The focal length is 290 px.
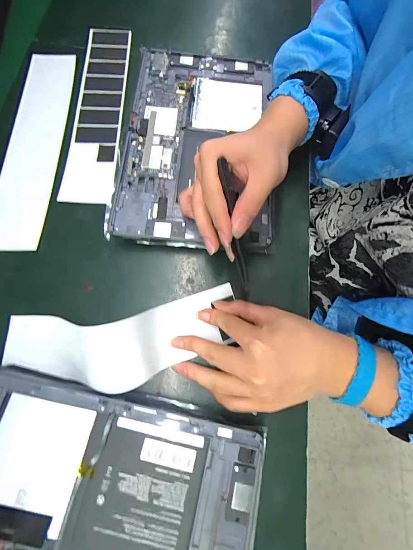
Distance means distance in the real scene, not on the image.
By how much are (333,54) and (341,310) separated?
284 millimetres

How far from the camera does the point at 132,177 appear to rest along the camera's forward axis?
0.31 meters

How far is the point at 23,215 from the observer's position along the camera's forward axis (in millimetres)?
334

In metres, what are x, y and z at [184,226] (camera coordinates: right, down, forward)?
(-0.021, -0.056, 0.298)

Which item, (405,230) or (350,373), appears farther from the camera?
(350,373)

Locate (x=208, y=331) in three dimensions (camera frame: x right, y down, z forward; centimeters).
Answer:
(0.5, 5.1, 30.8)

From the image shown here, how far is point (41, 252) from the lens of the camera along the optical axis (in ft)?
1.05

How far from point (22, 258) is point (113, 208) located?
0.357 feet

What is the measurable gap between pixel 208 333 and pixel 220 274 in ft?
0.20

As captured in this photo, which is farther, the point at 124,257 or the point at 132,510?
the point at 124,257

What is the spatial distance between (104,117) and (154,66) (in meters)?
0.09

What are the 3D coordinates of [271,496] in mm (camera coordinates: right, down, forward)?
(58, 185, 283)

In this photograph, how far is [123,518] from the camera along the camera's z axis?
0.859 feet

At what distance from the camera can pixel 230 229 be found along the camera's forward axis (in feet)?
0.75

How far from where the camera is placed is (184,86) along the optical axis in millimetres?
332

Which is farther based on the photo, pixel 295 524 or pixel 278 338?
pixel 295 524

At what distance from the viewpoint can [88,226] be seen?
325 millimetres

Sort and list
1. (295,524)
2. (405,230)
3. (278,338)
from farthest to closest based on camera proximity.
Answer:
(295,524), (278,338), (405,230)

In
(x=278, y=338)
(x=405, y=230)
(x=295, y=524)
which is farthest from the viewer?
(x=295, y=524)

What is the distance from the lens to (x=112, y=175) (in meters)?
0.34

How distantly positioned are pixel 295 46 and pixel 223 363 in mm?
337

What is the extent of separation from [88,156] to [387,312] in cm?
35.6

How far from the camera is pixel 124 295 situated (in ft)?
1.03
